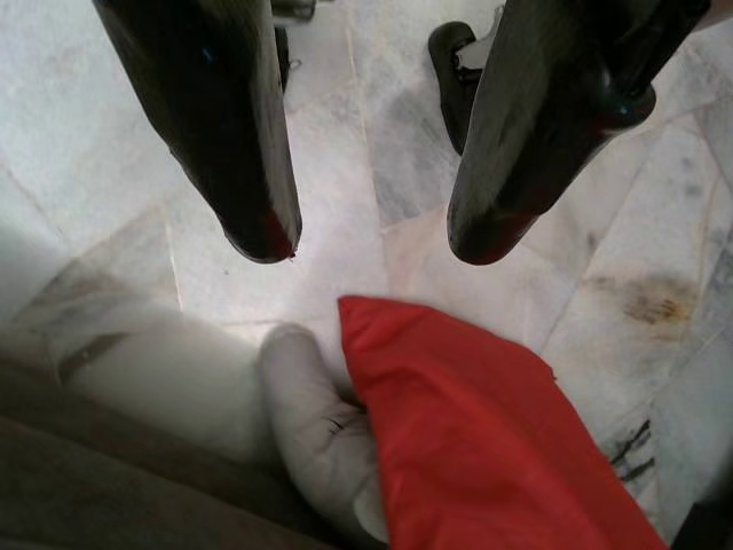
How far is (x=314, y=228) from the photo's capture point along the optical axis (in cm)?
63.6

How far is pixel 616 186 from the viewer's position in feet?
2.495

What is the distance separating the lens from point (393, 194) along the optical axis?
0.657m

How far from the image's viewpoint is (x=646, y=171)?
0.773 metres

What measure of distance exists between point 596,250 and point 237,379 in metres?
0.613

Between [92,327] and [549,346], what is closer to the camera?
[92,327]

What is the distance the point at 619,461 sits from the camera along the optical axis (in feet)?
2.765

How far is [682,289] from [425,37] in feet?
2.108

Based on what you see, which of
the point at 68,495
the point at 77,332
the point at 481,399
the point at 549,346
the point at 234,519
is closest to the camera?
the point at 68,495

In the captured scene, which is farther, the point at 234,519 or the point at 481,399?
the point at 481,399

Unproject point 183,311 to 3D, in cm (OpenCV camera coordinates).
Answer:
(-25.0, 5.2, 61.1)

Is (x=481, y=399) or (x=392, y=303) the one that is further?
(x=392, y=303)

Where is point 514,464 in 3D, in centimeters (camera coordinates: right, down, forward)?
(12.9, 17.0, 40.1)

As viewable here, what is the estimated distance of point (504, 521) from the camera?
0.350 meters

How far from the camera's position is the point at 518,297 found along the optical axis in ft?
2.412

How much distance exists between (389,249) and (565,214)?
1.002 feet

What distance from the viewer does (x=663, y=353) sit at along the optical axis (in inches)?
32.94

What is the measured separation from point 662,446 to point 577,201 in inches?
20.28

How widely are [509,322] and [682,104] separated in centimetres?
48.7

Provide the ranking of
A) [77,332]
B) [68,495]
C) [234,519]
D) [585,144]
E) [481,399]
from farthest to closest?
1. [77,332]
2. [481,399]
3. [234,519]
4. [68,495]
5. [585,144]

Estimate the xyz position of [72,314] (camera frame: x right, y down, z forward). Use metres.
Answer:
(-0.382, 0.054, 0.581)

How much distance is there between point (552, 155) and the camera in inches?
2.52

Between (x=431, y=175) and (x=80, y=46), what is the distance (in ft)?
1.566
